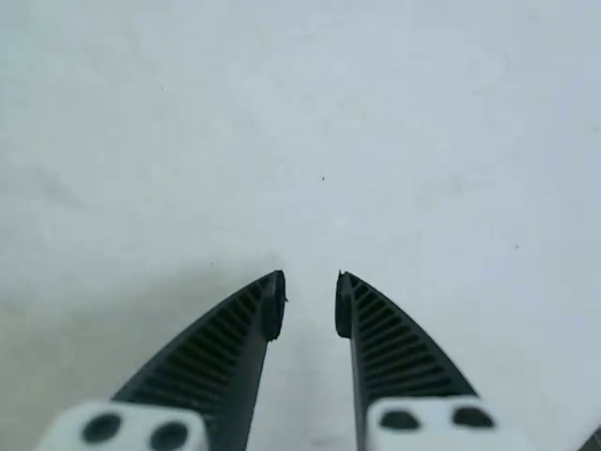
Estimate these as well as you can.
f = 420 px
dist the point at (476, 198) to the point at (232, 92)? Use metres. 0.110 m
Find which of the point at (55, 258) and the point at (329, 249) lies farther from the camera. The point at (329, 249)
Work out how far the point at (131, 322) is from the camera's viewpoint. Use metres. 0.145 m
